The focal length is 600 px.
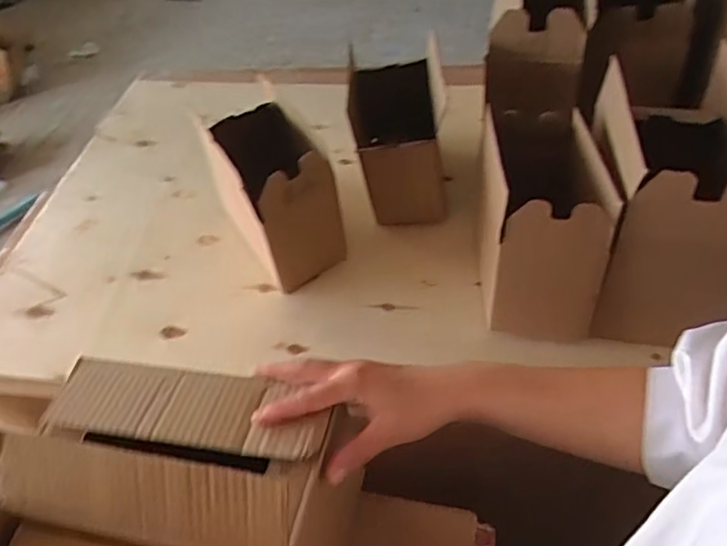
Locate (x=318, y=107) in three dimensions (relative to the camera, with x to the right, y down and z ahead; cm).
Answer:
(-9.3, -33.8, 123.6)

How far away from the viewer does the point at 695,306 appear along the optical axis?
23.82 inches

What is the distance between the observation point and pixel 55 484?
1.376 feet

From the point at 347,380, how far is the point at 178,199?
59.3 cm

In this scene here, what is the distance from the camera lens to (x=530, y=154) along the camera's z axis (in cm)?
72.9

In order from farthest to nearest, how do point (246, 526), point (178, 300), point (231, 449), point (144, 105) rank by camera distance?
point (144, 105) > point (178, 300) > point (231, 449) > point (246, 526)

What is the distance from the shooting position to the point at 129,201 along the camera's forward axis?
933mm

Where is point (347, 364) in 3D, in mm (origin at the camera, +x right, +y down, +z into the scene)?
(-12, 70, 465)

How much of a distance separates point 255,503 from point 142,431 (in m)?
0.122

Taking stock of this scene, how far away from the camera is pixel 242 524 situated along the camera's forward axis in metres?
0.390

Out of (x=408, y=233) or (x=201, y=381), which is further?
(x=408, y=233)

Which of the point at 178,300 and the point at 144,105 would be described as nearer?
the point at 178,300

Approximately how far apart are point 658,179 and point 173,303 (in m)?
0.576

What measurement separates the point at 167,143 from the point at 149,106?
18.8 centimetres

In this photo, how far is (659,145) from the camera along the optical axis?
663mm

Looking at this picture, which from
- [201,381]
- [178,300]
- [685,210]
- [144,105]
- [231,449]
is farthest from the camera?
[144,105]

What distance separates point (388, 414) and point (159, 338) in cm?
41.0

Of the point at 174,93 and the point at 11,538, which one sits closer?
the point at 11,538

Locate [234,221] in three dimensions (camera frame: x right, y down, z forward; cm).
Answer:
(-17.8, -7.1, 83.9)

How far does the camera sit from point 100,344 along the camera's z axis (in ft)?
2.456

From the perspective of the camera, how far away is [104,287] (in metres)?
0.833

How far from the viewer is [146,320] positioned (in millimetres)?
769

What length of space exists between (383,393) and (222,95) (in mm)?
935
